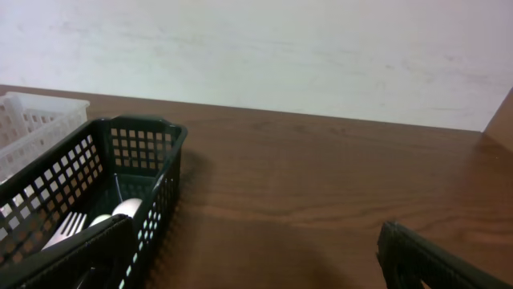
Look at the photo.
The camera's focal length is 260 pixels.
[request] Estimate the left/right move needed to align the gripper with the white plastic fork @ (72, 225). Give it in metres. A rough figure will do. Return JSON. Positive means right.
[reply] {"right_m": -0.20}
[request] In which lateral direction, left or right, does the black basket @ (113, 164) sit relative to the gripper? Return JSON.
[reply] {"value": "left"}
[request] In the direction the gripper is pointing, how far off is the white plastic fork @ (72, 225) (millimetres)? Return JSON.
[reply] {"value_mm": 143}
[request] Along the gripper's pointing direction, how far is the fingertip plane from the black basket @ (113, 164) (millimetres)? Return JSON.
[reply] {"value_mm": 243}
